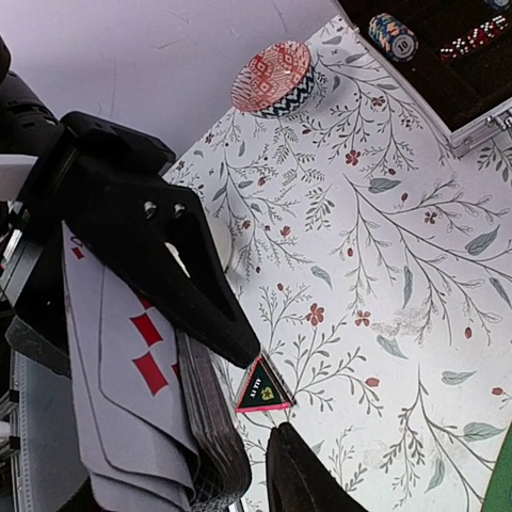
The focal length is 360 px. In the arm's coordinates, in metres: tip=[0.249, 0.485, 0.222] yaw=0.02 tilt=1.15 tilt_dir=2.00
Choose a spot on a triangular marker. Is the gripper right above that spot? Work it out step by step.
Triangular marker: at (262, 389)
Where the gripper would land: (207, 440)
Error right in the image ≈ -0.115 m (as if seen from straight overhead; perspective puts the point's pixel right of the landing spot)
Error up in the image ≈ 0.054 m
Image right, in the arm's axes = (cos(yaw), sin(yaw)) = (cos(0.02), sin(0.02)) = (1.000, 0.020)
Image up, in the arm's axes = (-sin(yaw), cos(yaw)) = (-0.020, 1.000)
Move = error right × image right + error up × image up = -0.115 × (1.000, 0.020) + 0.054 × (-0.020, 1.000) = (-0.116, 0.052) m
New position = tip + move = (0.249, 0.485) + (-0.116, 0.052) = (0.133, 0.537) m
Distance to move = √((-0.116)² + 0.052²) = 0.127 m
Lined up (within 0.02 m)? 0.127 ≥ 0.02, so no
